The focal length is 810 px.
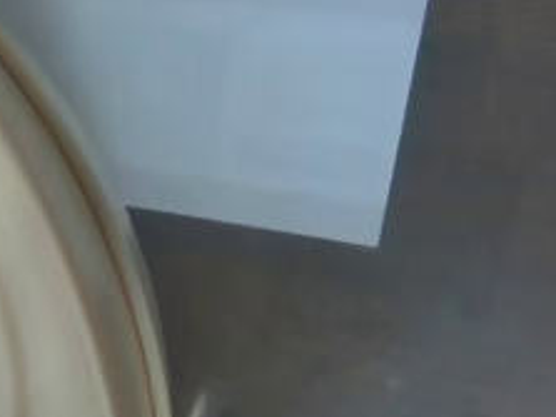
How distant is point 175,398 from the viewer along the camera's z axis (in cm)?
17.6

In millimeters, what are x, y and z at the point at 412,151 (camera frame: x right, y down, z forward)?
(24, -10, 162)

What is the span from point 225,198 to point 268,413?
4.8 cm

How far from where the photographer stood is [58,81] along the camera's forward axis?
0.538ft

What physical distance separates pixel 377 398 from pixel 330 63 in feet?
0.23

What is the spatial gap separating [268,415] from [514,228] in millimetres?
62

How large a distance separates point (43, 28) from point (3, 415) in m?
0.08

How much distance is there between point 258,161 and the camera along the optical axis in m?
0.16

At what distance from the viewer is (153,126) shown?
164 millimetres

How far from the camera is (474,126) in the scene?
0.16 meters

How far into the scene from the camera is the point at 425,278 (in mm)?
167

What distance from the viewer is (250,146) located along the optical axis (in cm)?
16.4

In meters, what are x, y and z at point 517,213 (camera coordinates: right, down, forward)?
(0.043, 0.001, 0.163)

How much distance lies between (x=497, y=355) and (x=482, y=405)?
0.036 feet

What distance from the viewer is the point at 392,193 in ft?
0.54

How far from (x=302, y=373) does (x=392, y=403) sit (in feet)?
0.06

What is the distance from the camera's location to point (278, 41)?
159mm

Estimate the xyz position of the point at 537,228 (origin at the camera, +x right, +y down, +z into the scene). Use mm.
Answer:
(47, 4, 163)
